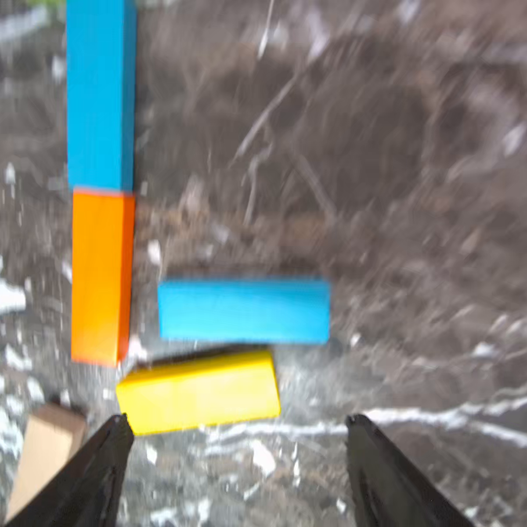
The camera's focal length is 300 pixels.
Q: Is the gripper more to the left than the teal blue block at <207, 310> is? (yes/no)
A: no
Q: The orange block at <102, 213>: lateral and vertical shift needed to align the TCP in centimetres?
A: left by 7.1 centimeters, then up by 4.1 centimeters
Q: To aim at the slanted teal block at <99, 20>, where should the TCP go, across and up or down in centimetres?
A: left by 6.7 centimeters, then up by 12.2 centimeters
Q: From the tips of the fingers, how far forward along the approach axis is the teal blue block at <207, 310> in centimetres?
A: 6.6 centimeters
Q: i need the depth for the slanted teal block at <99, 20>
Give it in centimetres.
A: 14.1 centimeters
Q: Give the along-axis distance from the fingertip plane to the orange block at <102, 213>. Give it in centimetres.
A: 8.7 centimeters
